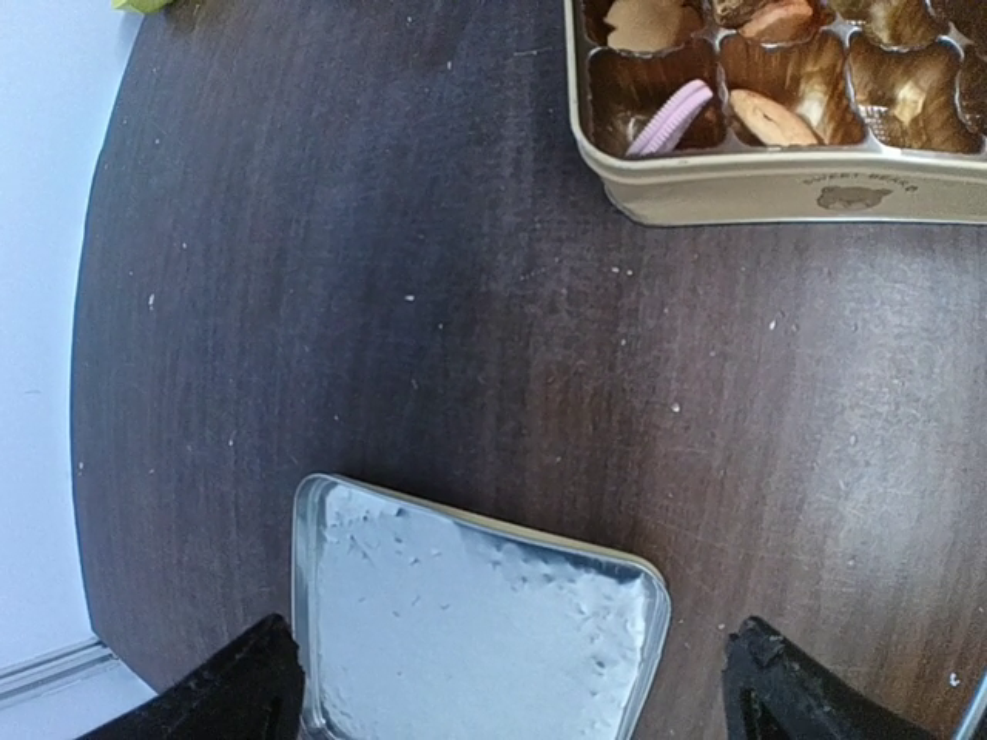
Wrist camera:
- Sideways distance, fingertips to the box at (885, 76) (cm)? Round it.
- Right by 13 cm
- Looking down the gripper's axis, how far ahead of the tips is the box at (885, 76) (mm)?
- Approx. 98 mm
